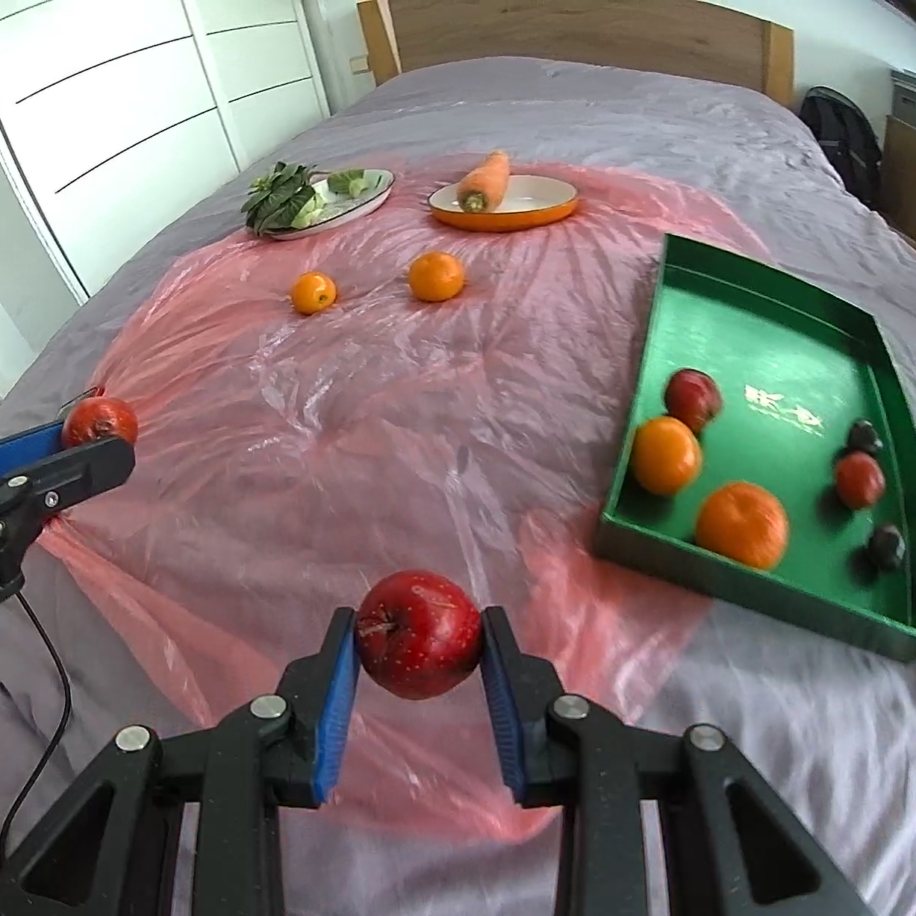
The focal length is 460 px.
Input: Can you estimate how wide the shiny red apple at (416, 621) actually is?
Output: I'd say 1.1 inches.
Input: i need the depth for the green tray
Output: 9.6 inches from the camera.
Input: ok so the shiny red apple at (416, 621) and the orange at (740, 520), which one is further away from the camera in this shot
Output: Looks like the orange.
